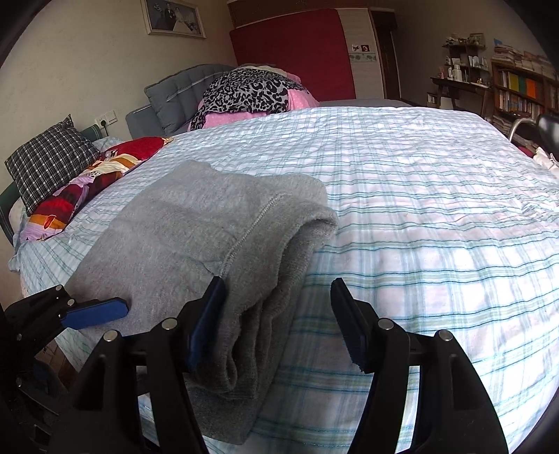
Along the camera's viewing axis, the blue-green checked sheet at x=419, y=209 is 19.7 cm out.
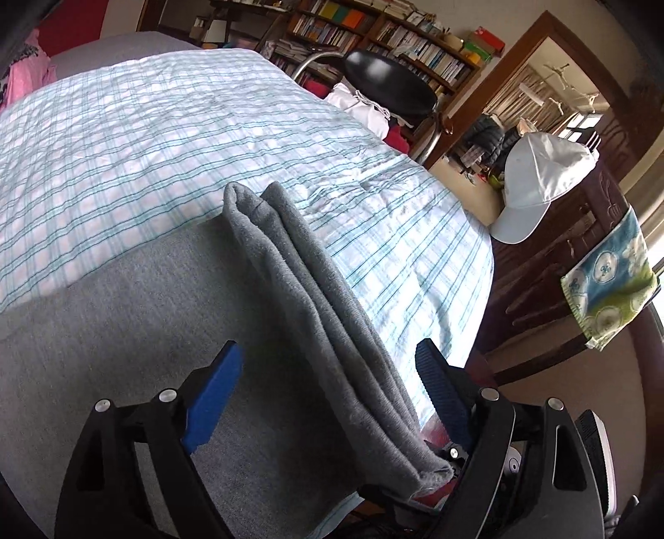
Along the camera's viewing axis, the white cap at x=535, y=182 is 30.9 cm out.
